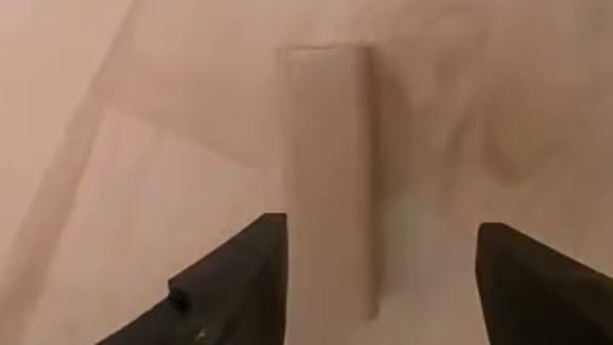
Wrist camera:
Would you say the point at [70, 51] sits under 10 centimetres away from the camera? no
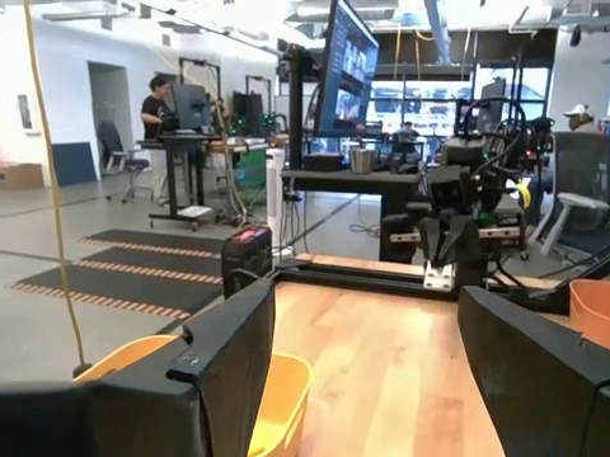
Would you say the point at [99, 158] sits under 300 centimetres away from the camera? no
